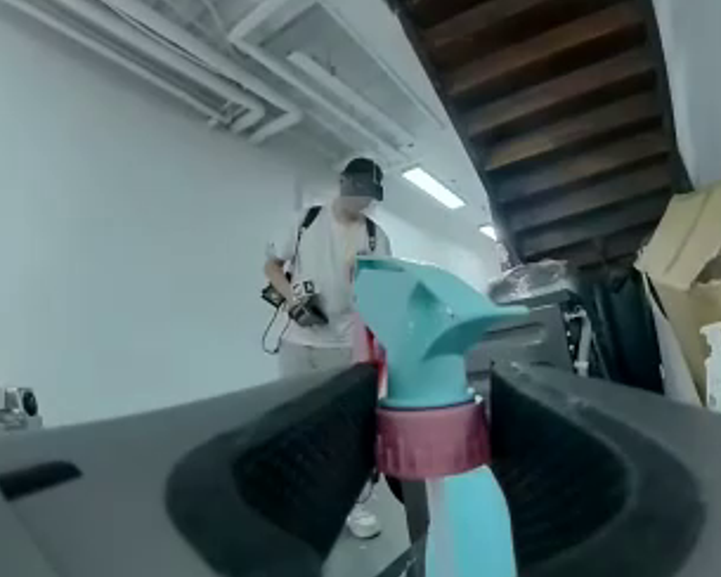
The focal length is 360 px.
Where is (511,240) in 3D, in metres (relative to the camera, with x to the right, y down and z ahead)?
(1.050, -0.311, 2.329)

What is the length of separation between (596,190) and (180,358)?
259.7cm

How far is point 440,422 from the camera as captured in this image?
0.09 m

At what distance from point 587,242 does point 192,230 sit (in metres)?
2.46

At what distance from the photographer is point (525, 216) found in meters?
2.20

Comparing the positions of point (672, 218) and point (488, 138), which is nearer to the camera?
point (672, 218)

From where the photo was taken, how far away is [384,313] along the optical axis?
11.0 centimetres

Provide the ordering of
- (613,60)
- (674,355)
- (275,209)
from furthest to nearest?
1. (275,209)
2. (613,60)
3. (674,355)

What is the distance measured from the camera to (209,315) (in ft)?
6.50

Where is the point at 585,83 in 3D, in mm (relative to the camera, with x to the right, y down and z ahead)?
(1154, -1028, 1397)

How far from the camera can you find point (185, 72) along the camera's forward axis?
5.298 ft

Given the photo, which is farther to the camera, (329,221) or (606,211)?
(606,211)

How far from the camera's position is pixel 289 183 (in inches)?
99.52

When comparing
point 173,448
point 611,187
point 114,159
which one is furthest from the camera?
point 611,187

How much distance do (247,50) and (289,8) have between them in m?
0.31

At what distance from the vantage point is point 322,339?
1.53m

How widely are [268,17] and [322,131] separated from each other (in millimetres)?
1139

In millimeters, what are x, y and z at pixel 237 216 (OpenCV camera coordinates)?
(-768, -420, 2181)

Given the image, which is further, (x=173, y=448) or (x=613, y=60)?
(x=613, y=60)

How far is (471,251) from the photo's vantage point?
442.9cm

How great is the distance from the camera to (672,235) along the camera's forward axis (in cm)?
66.6

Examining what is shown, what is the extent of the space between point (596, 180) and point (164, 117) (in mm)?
2698

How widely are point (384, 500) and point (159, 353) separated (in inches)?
48.63
